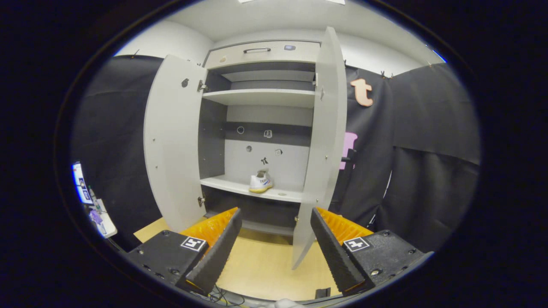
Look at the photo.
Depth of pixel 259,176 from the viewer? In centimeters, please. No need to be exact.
61
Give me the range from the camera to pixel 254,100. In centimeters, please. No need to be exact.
59
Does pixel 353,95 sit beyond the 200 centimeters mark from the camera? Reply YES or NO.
NO
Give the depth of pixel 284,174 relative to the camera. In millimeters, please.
783
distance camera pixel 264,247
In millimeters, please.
534
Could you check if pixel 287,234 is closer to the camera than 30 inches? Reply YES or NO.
YES
